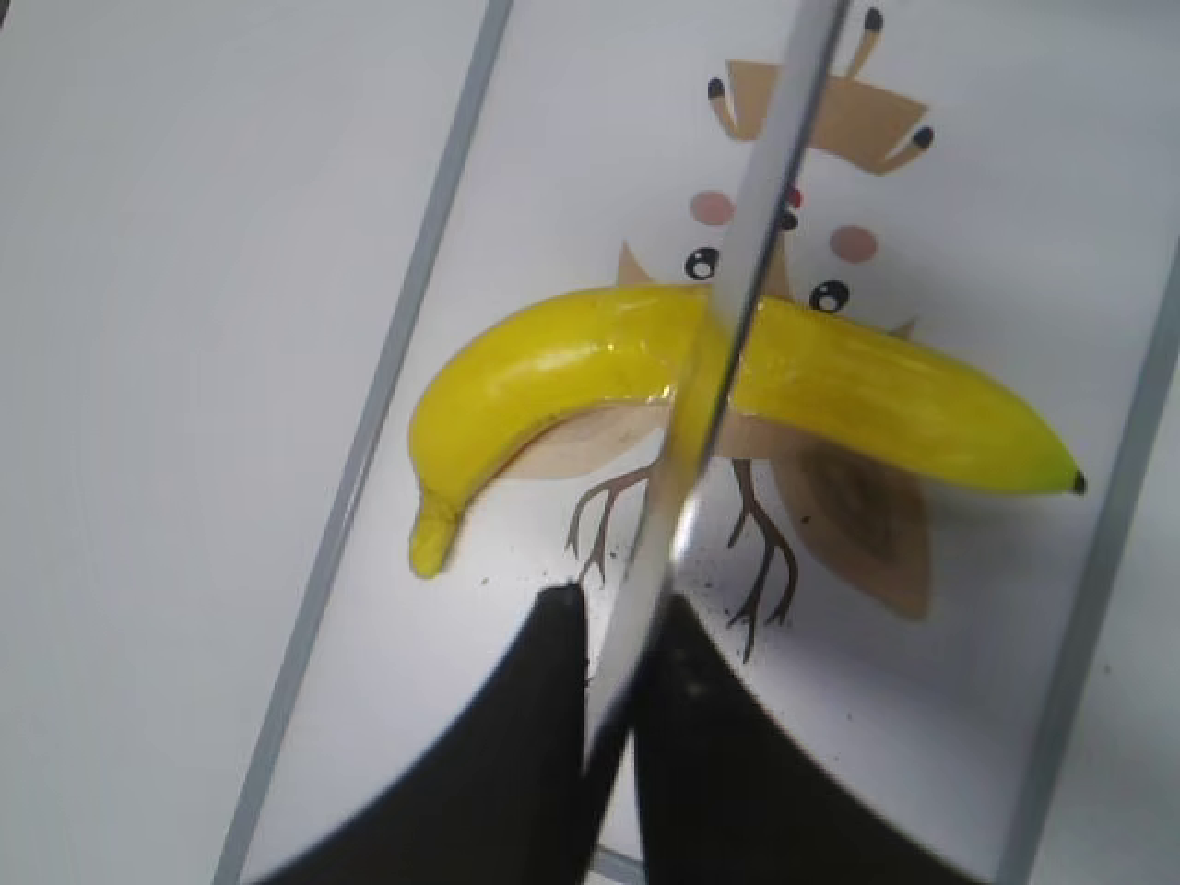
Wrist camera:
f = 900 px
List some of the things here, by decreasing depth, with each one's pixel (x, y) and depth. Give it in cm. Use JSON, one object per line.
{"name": "white deer placemat", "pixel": [992, 187], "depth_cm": 26.8}
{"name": "yellow banana", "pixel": [882, 397], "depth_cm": 23.7}

